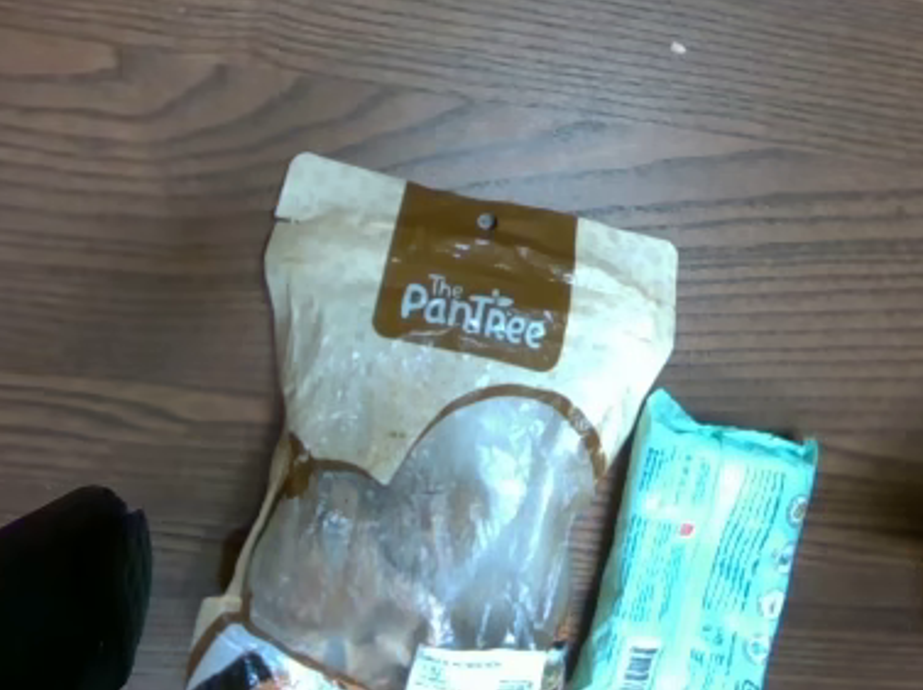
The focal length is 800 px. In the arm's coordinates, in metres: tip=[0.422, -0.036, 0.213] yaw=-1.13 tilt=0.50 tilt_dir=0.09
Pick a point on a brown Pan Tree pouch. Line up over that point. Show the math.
Brown Pan Tree pouch: at (478, 314)
Going straight down, the gripper lands at: (418, 358)
Offset right in the picture ≈ 0.022 m
Offset up in the picture ≈ 0.015 m
Picture right, in the arm's axes = (cos(yaw), sin(yaw)) = (cos(-1.13), sin(-1.13)) = (0.427, -0.904)
Picture up, in the arm's axes = (-sin(yaw), cos(yaw)) = (0.904, 0.427)
Move = offset right * picture right + offset up * picture up = 0.022 * (0.427, -0.904) + 0.015 * (0.904, 0.427) = (0.023, -0.013) m
Goal = tip + move = (0.422, -0.036) + (0.023, -0.013) = (0.445, -0.049) m
Length of the move = sqrt(0.023^2 + (-0.013)^2) = 0.026 m
Lined up before the move (within 0.02 m)? 0.026 >= 0.02, so no
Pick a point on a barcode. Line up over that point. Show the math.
Barcode: at (642, 654)
Going straight down, the gripper lands at: (418, 358)
Offset right in the picture ≈ 0.087 m
Offset up in the picture ≈ -0.116 m
Picture right, in the arm's axes = (cos(yaw), sin(yaw)) = (cos(-1.13), sin(-1.13)) = (0.427, -0.904)
Picture up, in the arm's axes = (-sin(yaw), cos(yaw)) = (0.904, 0.427)
Move = offset right * picture right + offset up * picture up = 0.087 * (0.427, -0.904) + (-0.116) * (0.904, 0.427) = (-0.068, -0.128) m
Goal = tip + move = (0.422, -0.036) + (-0.068, -0.128) = (0.354, -0.164) m
Length of the move = sqrt((-0.068)^2 + (-0.128)^2) = 0.145 m
Lined up before the move (within 0.02 m)? 0.145 >= 0.02, so no
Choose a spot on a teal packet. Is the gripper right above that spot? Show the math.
Teal packet: at (696, 581)
Going straight down, the gripper lands at: (418, 358)
Offset right in the picture ≈ 0.108 m
Offset up in the picture ≈ -0.090 m
Picture right, in the arm's axes = (cos(yaw), sin(yaw)) = (cos(-1.13), sin(-1.13)) = (0.427, -0.904)
Picture up, in the arm's axes = (-sin(yaw), cos(yaw)) = (0.904, 0.427)
Move = offset right * picture right + offset up * picture up = 0.108 * (0.427, -0.904) + (-0.090) * (0.904, 0.427) = (-0.035, -0.136) m
Goal = tip + move = (0.422, -0.036) + (-0.035, -0.136) = (0.387, -0.172) m
Length of the move = sqrt((-0.035)^2 + (-0.136)^2) = 0.140 m
Lined up (within 0.02 m)? 0.140 >= 0.02, so no
